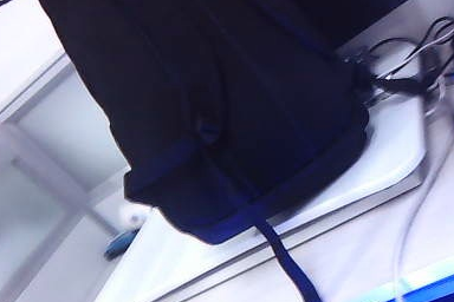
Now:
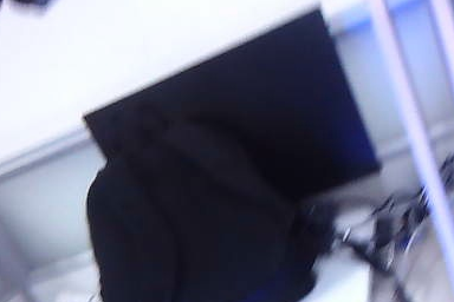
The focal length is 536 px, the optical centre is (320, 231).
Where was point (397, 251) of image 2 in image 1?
[448, 86]
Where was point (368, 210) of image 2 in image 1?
[408, 49]
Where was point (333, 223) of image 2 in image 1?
[374, 70]
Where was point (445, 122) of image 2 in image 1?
out of view
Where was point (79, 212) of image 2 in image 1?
hidden
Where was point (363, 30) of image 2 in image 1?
out of view
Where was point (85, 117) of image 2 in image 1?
hidden
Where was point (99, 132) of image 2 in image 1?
hidden
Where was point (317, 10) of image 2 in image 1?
out of view
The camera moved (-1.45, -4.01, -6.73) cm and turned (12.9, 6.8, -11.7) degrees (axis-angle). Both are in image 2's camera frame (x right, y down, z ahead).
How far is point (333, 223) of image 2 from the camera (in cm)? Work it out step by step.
In image 1: (374, 70)
Lens distortion: small
With the camera's turn undone = (374, 70) rotated by (-12.9, -6.8, 11.7) degrees = (328, 202)
Shift in y = 202 - 223 = -21 px
Pixels from centre = 202 - 231 = -29 px
Depth = (focal length * move down - pixels from centre * move ahead) / shift = (536 * (-4.01) - (-29) * (-6.73)) / (-21) = (-2149.36 - 195.17) / (-21) = -2344.53 / (-21) = 111.6 cm
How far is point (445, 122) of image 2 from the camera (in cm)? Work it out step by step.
In image 1: out of view, so can't triangulate
Estimated depth ~ 114.1 cm
